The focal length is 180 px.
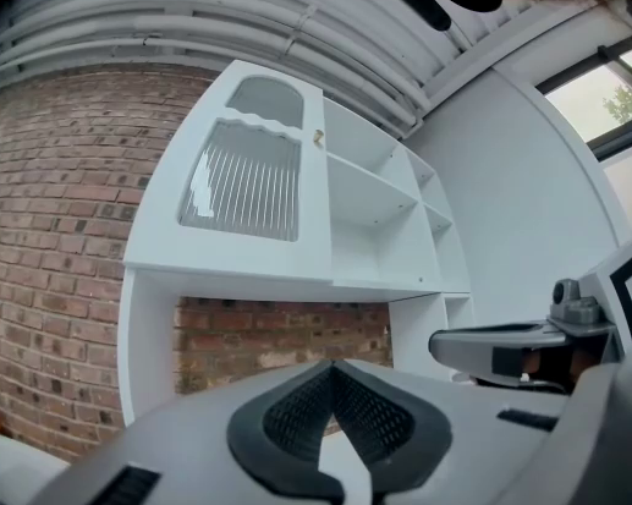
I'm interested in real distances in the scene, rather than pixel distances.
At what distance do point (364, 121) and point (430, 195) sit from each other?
1.604 ft

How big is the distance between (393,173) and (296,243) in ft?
2.152

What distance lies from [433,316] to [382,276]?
10.02 inches

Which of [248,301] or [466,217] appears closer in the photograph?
[248,301]

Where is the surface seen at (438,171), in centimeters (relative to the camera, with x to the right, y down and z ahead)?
(87.7, -61.7, 114.7)

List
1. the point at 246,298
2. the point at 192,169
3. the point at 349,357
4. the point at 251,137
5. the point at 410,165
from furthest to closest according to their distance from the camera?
the point at 410,165 > the point at 349,357 > the point at 246,298 > the point at 251,137 > the point at 192,169

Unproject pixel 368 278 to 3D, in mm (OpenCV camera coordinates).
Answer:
(201, 97, 681)

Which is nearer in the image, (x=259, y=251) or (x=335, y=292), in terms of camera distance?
(x=259, y=251)

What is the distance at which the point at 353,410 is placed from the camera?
0.247ft

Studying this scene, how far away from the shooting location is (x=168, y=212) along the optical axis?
0.716ft

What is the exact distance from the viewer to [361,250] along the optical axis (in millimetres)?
712

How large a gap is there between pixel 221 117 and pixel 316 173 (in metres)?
0.222

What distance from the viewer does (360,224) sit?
746 millimetres

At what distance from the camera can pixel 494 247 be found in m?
0.760

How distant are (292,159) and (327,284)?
26.1 centimetres

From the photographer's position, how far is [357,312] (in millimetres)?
691

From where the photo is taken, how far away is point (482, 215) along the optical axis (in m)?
0.842

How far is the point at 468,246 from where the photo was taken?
0.896 meters

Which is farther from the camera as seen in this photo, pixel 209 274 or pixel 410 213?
pixel 410 213

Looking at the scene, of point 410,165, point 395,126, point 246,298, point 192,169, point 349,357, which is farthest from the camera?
point 395,126

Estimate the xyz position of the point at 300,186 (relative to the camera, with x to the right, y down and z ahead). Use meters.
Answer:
(-0.030, -0.122, 0.336)

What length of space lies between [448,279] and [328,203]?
0.663 meters

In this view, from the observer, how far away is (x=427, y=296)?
518 millimetres
